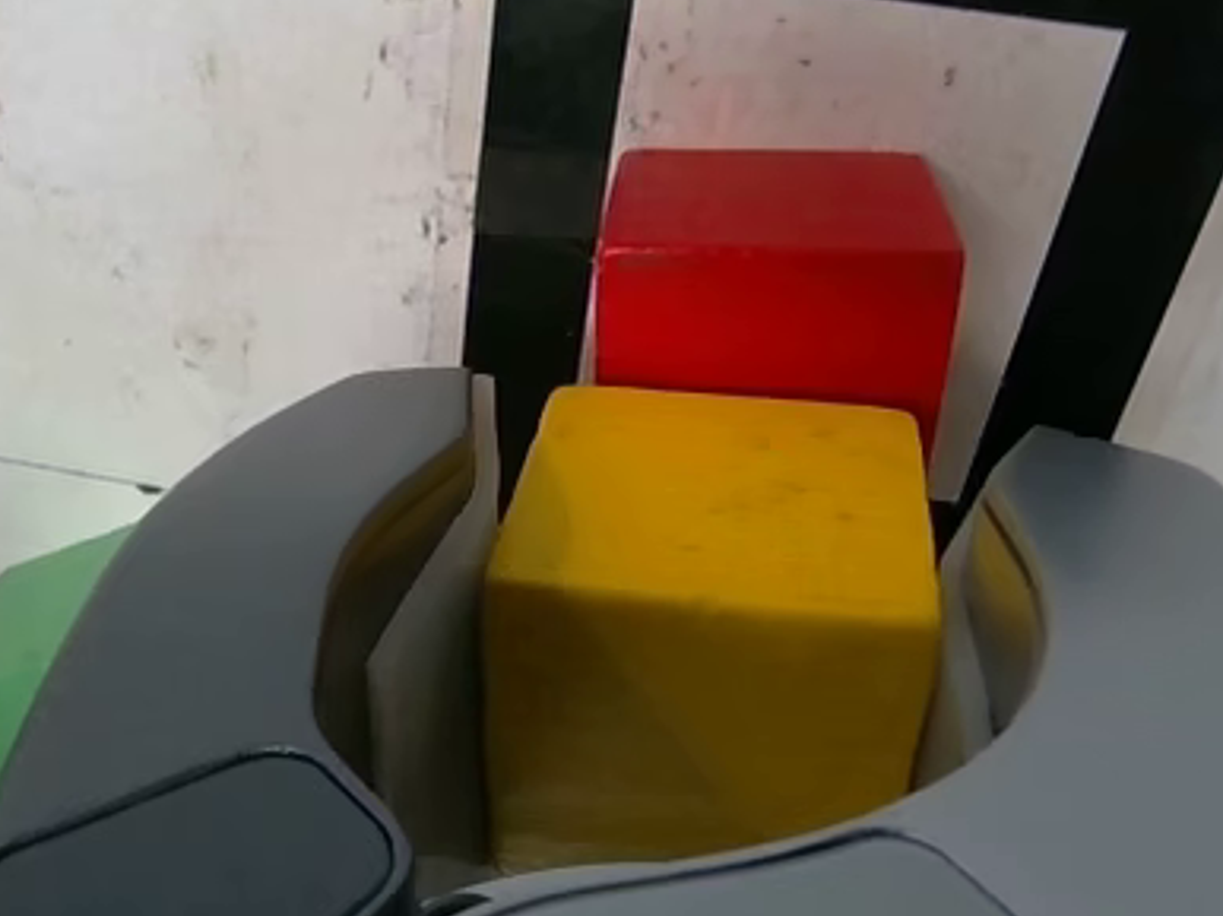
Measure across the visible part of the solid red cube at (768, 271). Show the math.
Real span ≈ 4.0 cm
Edges: (599, 238), (959, 309)
Apparent span = √((959 - 599)² + (309 - 238)²) = 367 px
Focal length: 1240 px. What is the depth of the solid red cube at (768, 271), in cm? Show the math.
Distance = focal length × real span / apparent span = 1240 × 4.0 / 367 = 13.5 cm
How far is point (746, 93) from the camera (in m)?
0.164
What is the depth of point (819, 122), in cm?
16.4
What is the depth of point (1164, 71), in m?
0.153
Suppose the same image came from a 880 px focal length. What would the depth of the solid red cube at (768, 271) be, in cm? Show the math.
Distance = focal length × real span / apparent span = 880 × 4.0 / 367 = 9.6 cm
